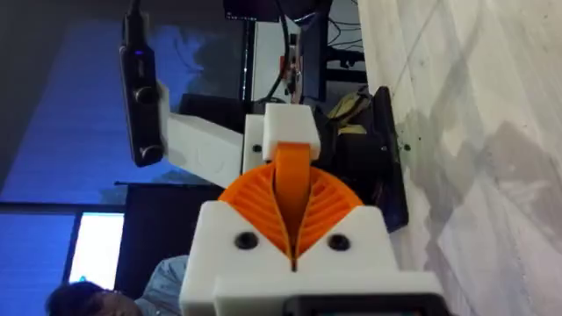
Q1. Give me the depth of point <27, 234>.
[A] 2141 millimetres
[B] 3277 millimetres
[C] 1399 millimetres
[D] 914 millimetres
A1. A

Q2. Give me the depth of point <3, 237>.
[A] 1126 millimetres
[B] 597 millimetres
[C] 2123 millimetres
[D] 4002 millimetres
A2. C

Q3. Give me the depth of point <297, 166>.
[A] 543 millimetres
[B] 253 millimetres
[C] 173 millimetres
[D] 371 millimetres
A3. C

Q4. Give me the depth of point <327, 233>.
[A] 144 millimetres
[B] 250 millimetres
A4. A

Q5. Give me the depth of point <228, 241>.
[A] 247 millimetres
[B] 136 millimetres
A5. B

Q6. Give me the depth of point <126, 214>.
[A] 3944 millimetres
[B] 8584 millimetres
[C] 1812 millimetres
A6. C

